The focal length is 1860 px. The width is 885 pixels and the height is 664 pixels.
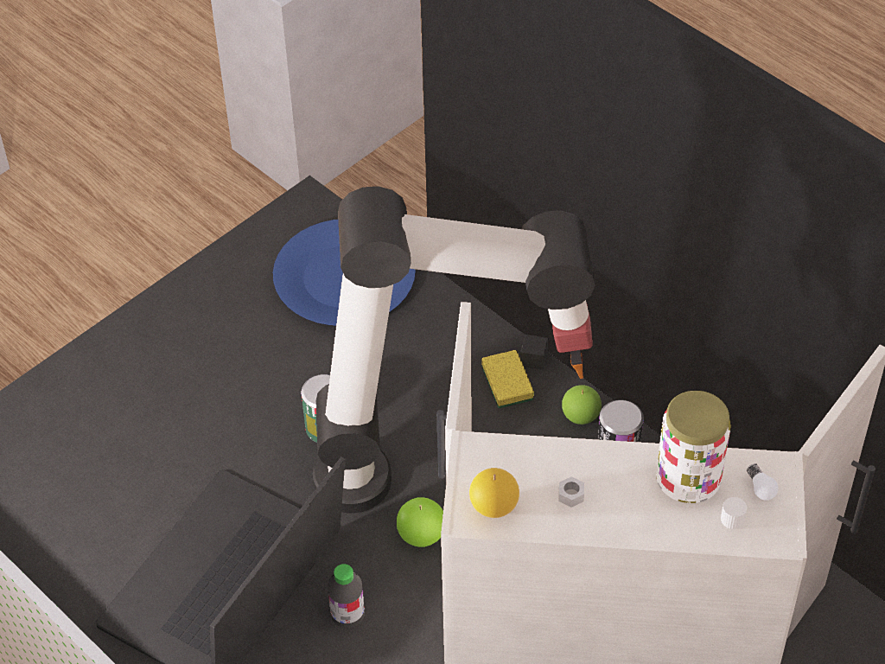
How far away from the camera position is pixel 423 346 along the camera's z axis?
3370 mm

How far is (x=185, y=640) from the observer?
297.4 cm

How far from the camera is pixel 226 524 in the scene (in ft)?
10.222

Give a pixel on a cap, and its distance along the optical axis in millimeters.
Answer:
[734, 513], 2360 millimeters

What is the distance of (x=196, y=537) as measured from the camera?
310.0 cm

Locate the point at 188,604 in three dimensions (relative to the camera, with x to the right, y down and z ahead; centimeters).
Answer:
(-41.1, 44.2, 301.6)

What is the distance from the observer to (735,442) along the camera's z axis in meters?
3.693

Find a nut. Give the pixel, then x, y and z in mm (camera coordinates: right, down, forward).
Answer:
(574, 486), at (171, 200, 2415)

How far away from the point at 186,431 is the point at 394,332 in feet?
1.388

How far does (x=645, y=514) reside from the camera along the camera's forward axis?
7.856ft

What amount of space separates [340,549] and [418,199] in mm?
1553

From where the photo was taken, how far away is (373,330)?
9.248 feet

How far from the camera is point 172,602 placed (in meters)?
3.021

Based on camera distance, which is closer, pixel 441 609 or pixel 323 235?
pixel 441 609

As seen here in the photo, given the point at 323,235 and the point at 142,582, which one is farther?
the point at 323,235

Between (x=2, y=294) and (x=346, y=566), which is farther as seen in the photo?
(x=2, y=294)

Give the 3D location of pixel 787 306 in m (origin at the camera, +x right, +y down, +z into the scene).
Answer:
(0.615, -0.045, 3.313)

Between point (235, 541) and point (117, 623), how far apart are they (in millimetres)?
237

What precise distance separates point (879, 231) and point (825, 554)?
0.534 metres
